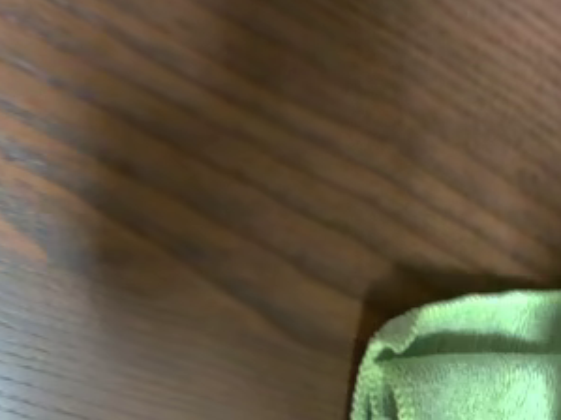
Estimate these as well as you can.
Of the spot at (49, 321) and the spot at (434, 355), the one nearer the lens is the spot at (49, 321).
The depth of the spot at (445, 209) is 8.2 in.
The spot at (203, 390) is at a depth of 7.1 in.
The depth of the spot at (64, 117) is 6.5 in.
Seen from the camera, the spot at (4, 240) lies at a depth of 6.2 in.
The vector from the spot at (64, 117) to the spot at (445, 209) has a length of 4.9 in.
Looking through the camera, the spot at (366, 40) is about 7.7 in away.
